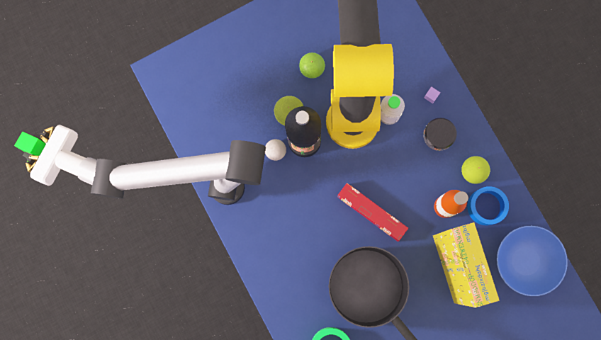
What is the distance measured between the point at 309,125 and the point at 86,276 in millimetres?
1393

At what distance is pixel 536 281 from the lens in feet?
6.418

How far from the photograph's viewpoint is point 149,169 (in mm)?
1552

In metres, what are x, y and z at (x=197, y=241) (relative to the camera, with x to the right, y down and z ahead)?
(-0.382, 0.264, 2.785)

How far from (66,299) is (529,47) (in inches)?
77.64

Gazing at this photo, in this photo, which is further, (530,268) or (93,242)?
(93,242)

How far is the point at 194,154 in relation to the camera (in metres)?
2.039

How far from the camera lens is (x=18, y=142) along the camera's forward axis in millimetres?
1715

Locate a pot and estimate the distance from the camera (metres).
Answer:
(370, 288), 1.973 metres

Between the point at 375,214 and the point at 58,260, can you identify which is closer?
the point at 375,214

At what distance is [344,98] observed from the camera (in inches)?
66.39

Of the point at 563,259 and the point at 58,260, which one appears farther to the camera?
the point at 58,260

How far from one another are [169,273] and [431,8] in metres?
1.414

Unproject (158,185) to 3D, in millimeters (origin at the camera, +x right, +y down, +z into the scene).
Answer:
(-296, 32, 1563)

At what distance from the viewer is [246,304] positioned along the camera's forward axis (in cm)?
274.8

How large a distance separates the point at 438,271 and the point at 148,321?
1232 millimetres

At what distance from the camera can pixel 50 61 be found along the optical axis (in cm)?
289.6

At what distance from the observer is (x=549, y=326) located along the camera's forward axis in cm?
195.3
